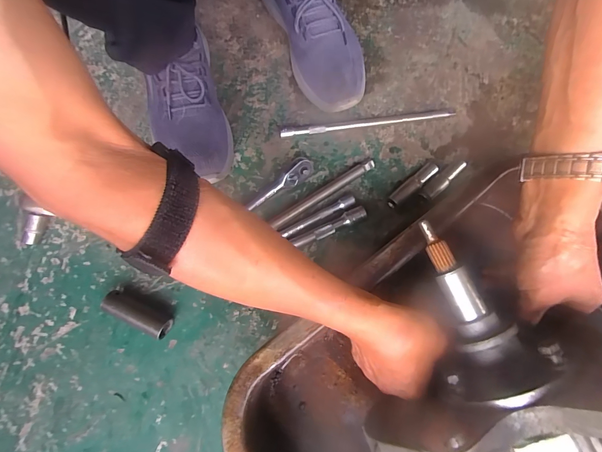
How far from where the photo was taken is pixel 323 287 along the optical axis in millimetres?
237

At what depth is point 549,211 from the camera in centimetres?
24.9

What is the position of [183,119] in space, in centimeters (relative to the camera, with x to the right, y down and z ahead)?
(-15.0, -13.5, 41.4)

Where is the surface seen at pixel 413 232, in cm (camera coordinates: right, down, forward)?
(11.2, 0.6, 32.4)

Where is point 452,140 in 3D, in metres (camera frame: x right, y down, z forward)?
(0.215, -0.120, 0.460)

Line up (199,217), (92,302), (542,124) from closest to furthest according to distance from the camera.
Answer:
1. (199,217)
2. (542,124)
3. (92,302)

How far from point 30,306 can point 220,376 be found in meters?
0.248

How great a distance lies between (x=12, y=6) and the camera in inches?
4.80

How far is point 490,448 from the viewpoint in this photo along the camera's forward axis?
0.209m

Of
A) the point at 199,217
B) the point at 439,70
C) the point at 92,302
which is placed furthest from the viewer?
the point at 439,70

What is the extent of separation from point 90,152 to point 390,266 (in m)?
0.254

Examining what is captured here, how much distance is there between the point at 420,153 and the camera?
456 millimetres

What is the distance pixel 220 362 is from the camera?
0.383 m

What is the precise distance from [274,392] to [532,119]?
505 millimetres

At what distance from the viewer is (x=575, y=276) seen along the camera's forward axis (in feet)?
0.814

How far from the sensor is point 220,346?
0.387 m

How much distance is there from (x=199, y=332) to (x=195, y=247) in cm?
23.5

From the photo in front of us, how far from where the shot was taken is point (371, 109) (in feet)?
1.569

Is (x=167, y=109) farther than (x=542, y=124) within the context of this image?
Yes

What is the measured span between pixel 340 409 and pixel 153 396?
0.211 m

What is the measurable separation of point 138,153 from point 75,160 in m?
0.034

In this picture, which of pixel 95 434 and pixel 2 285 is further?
pixel 2 285
